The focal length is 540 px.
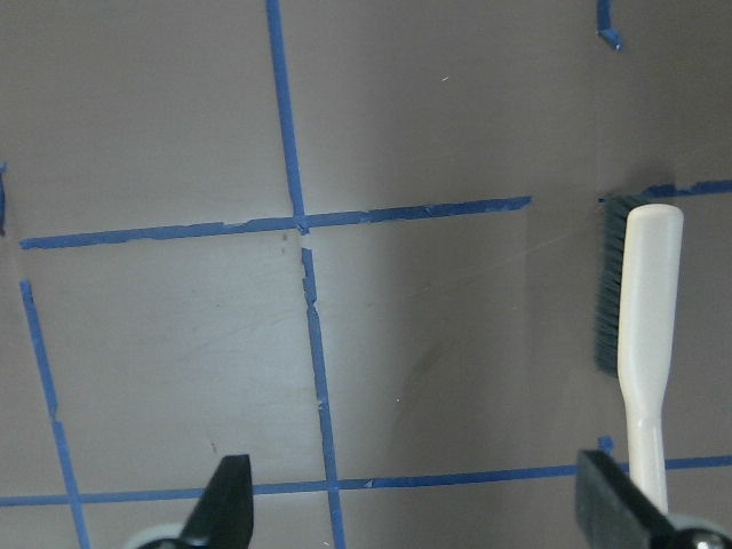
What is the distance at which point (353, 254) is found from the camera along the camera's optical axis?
0.44 meters

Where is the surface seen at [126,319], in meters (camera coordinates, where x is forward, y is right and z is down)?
(0.460, -0.214, 0.038)

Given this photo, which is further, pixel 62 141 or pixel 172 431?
pixel 172 431

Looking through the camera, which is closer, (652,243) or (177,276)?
(652,243)

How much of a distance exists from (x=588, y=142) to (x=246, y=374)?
343 mm

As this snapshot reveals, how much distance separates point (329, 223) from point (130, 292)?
0.18 metres

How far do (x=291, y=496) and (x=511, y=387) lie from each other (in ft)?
0.74

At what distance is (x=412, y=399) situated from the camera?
0.47m

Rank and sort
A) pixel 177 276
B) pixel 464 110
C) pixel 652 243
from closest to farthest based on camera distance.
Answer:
pixel 652 243 < pixel 464 110 < pixel 177 276

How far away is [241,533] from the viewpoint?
127 millimetres

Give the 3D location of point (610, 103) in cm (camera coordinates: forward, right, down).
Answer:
(41.3, 18.1, -13.3)

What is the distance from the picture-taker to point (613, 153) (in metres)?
0.42

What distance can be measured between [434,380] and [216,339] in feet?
0.63

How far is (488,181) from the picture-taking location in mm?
429

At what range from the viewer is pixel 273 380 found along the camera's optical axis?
47.1 centimetres

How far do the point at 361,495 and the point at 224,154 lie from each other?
32.6 cm

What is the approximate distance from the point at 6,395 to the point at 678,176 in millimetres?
604

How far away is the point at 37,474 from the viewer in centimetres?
49.5

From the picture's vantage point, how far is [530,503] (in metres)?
0.49

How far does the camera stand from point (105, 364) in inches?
18.49

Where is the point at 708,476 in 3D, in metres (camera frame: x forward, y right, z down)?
(0.482, 0.301, 0.182)

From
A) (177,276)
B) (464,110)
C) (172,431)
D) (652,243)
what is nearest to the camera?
(652,243)

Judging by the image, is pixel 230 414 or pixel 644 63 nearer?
pixel 644 63
